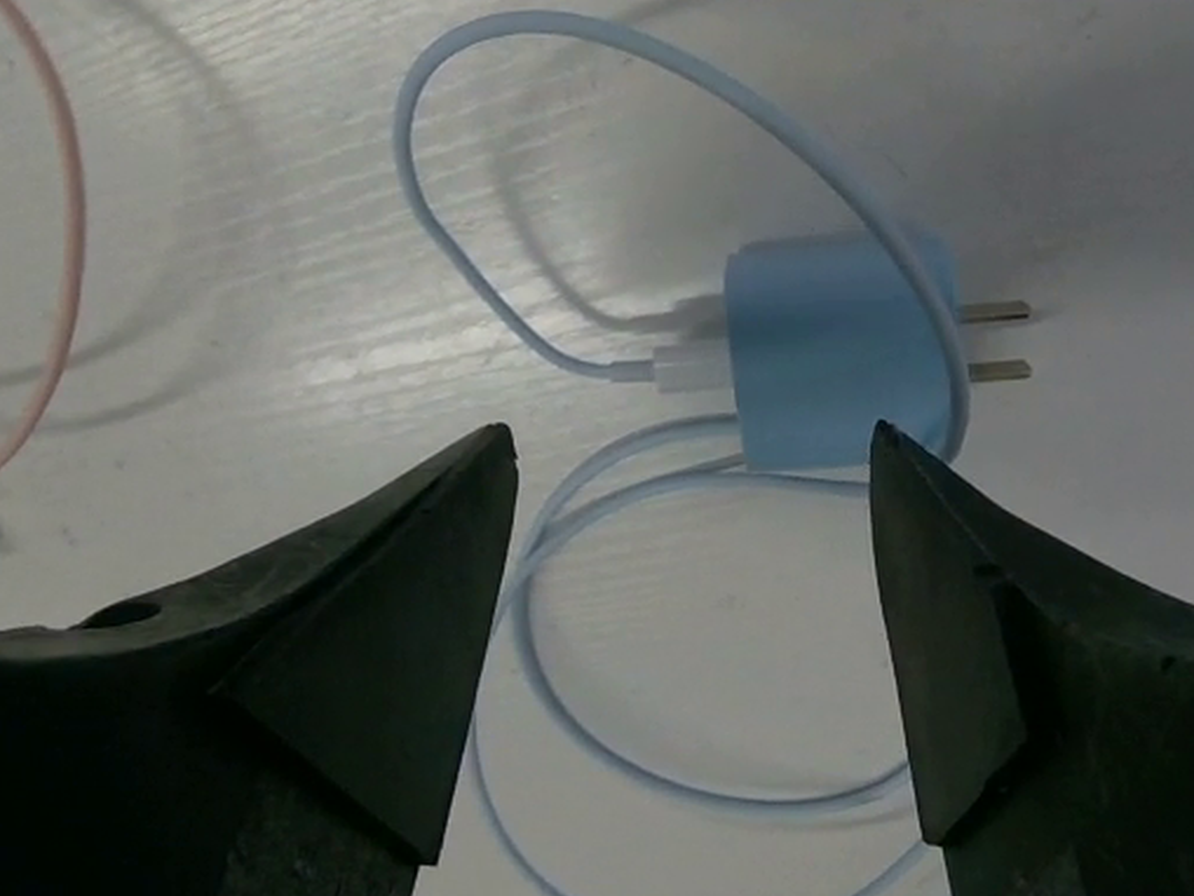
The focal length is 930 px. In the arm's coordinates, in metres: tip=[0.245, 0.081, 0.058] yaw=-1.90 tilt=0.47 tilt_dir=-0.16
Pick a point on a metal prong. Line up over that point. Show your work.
Metal prong: at (995, 369)
Where the gripper would land: (719, 326)
Gap right in the image: about 0.059 m
Gap up in the image: about -0.007 m
Image right, in the arm's axes = (cos(yaw), sin(yaw)) = (cos(-1.90), sin(-1.90)) = (-0.323, -0.946)
Image up, in the arm's axes = (-sin(yaw), cos(yaw)) = (0.946, -0.323)
Move = gap right * image right + gap up * image up = 0.059 * (-0.323, -0.946) + (-0.007) * (0.946, -0.323) = (-0.026, -0.054) m
Target = tip + move = (0.245, 0.081) + (-0.026, -0.054) = (0.219, 0.027) m
Distance to move = sqrt((-0.026)^2 + (-0.054)^2) = 0.060 m
Lined up already (within 0.02 m)? 0.060 >= 0.02, so no
